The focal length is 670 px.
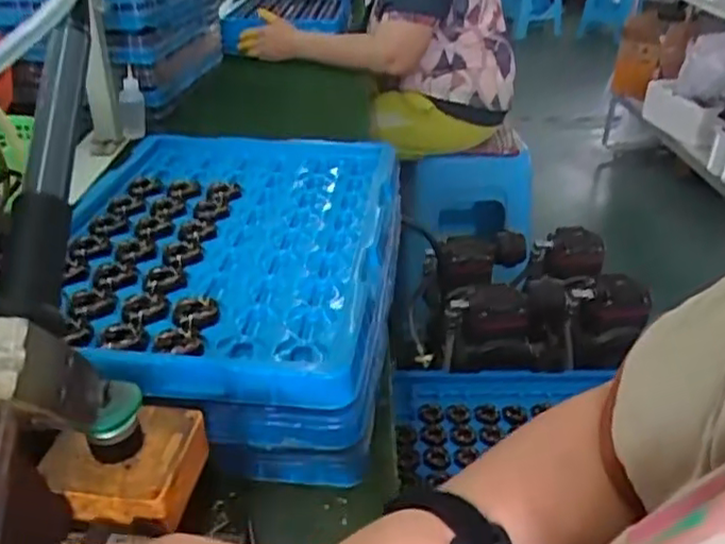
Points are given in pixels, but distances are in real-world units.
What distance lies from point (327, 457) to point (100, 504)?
13.6cm

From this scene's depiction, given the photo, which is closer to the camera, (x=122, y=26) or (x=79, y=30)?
(x=79, y=30)

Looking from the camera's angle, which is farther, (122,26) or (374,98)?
(374,98)

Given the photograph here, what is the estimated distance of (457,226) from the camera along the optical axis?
1.83 meters

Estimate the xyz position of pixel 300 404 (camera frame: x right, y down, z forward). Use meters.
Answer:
(-0.037, 0.078, 0.395)

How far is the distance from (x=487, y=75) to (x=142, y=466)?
1.32 m

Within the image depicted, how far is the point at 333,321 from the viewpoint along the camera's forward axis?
1.481ft

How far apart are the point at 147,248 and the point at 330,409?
0.23m

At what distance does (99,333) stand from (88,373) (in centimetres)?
24.5

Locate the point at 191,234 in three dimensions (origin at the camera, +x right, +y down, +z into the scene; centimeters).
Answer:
(-14.0, -3.1, 54.8)

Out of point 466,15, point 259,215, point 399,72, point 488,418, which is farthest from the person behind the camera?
point 466,15

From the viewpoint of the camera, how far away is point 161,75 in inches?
38.71

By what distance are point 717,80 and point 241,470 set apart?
2.51m

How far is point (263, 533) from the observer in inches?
15.57

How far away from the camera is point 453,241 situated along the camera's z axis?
1.09 m

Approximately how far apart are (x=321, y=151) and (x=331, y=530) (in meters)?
0.39

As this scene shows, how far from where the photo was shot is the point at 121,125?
980 mm

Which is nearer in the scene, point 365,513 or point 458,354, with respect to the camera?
point 365,513

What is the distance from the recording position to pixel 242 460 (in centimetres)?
42.5

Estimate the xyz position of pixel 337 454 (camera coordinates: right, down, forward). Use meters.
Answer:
(-0.016, 0.115, 0.421)

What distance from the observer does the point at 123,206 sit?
588 mm

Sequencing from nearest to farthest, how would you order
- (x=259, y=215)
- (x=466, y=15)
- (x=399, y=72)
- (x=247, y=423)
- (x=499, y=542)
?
(x=499, y=542)
(x=247, y=423)
(x=259, y=215)
(x=399, y=72)
(x=466, y=15)

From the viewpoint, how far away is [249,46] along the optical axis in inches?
53.46
